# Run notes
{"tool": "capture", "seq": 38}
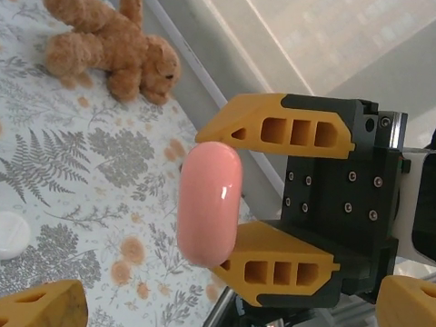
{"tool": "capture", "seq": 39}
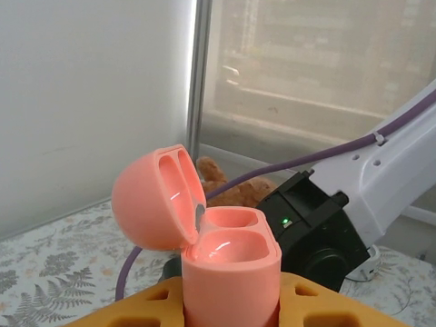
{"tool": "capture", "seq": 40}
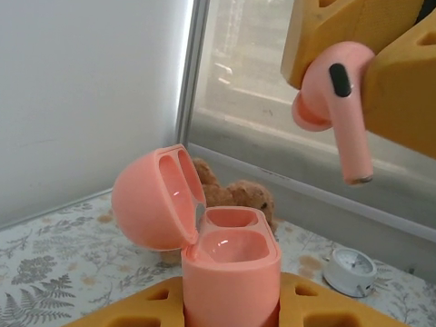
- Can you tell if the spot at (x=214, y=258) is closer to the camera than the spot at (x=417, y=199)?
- yes
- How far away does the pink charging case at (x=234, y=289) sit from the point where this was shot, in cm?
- I'd estimate 6.7 cm.
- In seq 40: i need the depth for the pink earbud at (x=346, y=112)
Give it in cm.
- Its depth is about 7.1 cm.
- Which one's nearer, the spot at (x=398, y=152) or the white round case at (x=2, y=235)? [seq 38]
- It's the spot at (x=398, y=152).
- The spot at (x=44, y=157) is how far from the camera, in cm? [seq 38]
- It's about 45.3 cm away.
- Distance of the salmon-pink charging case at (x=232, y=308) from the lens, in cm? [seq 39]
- That's 6.8 cm.
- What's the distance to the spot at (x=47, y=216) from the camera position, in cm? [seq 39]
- Looks like 78.8 cm.
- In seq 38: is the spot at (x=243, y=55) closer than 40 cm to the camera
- no
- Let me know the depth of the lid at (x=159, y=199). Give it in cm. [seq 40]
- The camera is 6.9 cm from the lid at (x=159, y=199).
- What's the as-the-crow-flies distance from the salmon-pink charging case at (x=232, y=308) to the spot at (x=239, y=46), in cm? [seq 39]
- Approximately 96.2 cm.
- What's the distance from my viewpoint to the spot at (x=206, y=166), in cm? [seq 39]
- I'd say 78.5 cm.
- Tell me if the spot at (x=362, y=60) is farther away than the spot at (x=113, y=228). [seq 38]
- yes
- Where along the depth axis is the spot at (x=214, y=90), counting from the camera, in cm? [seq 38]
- I'd say 91.4 cm.
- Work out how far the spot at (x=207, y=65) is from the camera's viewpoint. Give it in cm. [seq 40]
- 98.1 cm from the camera.
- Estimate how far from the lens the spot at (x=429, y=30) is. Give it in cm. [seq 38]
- About 72.9 cm from the camera.
